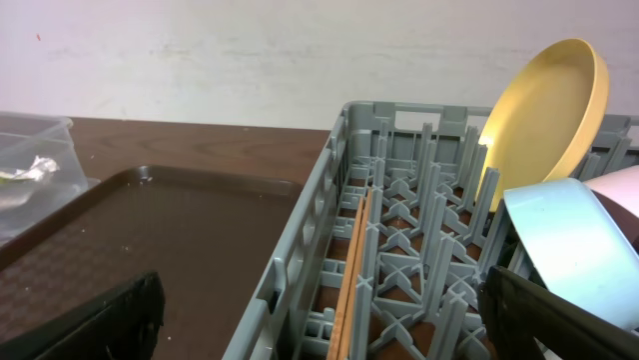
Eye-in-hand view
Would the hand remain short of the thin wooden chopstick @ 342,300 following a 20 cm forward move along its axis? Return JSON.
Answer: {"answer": false}
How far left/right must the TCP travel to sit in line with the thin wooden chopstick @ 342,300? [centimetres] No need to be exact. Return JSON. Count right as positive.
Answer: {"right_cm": 2}
